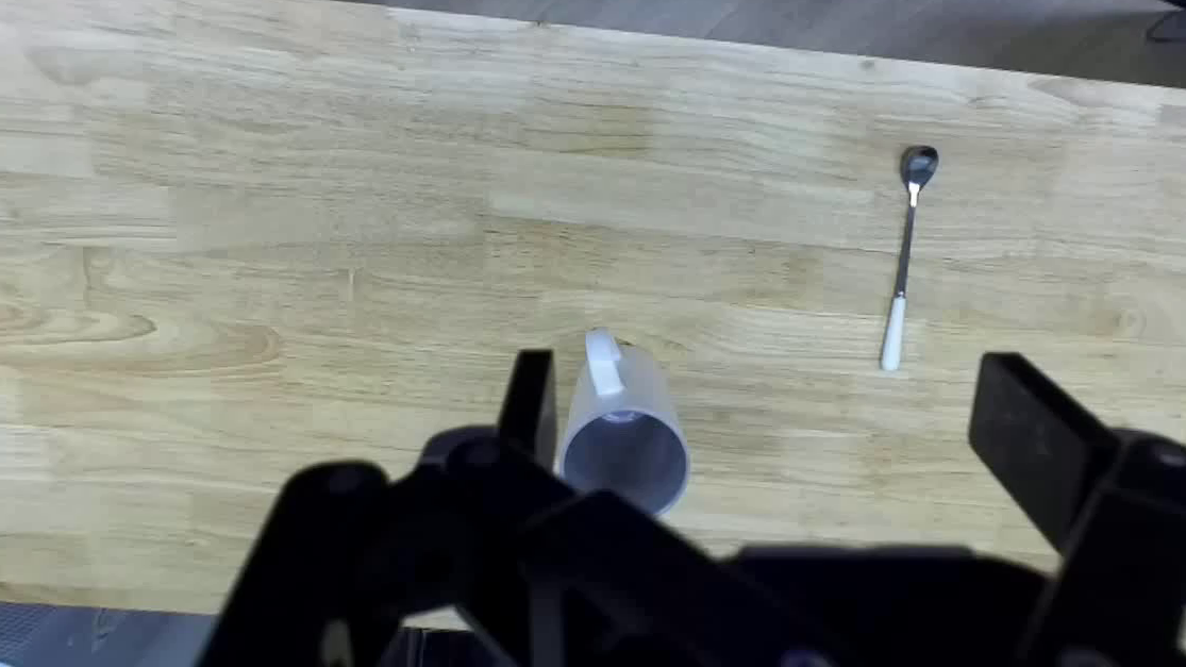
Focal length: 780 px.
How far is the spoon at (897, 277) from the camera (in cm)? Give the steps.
Physical size ≈ 17.3 cm
Edge pixels: (880, 366), (923, 145)
Apparent size = √((923 - 880)² + (366 - 145)²) = 225 px
Distance from the camera = focal length × physical size / apparent size = 780 × 17.3 / 225 = 60.0 cm
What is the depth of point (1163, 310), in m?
0.610
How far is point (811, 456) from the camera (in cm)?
64.4
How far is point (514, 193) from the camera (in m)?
0.574
